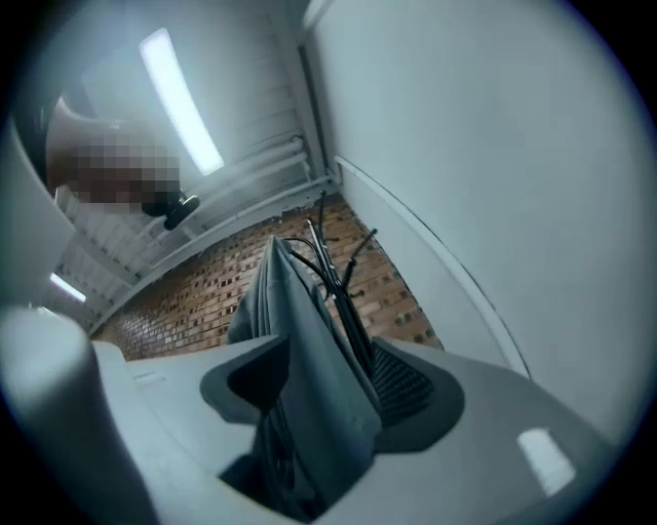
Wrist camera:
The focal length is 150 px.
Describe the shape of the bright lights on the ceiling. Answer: long, narrow strips
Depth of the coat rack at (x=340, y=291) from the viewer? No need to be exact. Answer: Approx. 0.5 m
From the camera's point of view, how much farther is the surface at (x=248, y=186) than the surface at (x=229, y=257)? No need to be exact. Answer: Approx. 0.3 m
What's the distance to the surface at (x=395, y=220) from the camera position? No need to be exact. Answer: Approx. 0.7 m
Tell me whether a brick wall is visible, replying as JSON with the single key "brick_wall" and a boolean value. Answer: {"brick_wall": true}
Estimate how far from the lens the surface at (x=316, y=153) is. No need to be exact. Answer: Approx. 1.3 m
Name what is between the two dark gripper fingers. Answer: grey-green fabric
